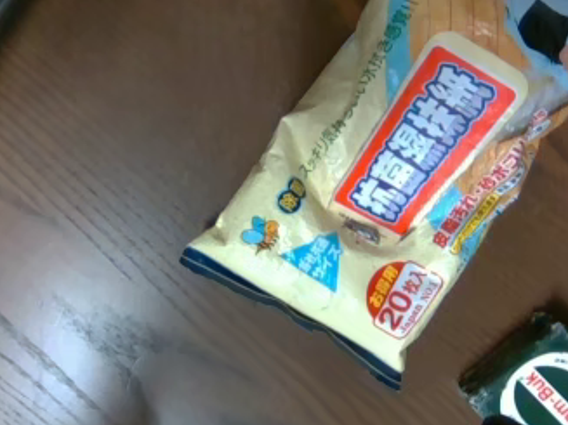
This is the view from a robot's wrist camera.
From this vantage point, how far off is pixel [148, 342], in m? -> approx. 0.318 m
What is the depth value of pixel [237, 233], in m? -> approx. 0.283 m
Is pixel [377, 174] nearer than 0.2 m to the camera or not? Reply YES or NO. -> NO
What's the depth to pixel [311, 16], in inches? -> approx. 12.1 in
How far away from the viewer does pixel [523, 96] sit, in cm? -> approx. 26.8 cm
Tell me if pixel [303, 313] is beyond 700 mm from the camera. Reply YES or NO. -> NO
